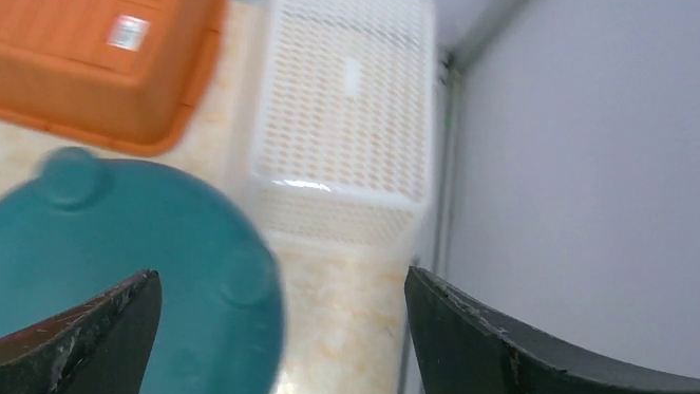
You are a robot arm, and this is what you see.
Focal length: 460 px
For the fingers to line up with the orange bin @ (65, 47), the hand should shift 226 mm left.
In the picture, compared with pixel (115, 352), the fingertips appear higher.
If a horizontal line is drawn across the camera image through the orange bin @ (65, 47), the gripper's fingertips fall below it.
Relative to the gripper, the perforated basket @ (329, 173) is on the right.
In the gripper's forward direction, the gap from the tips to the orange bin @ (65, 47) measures 346 mm.
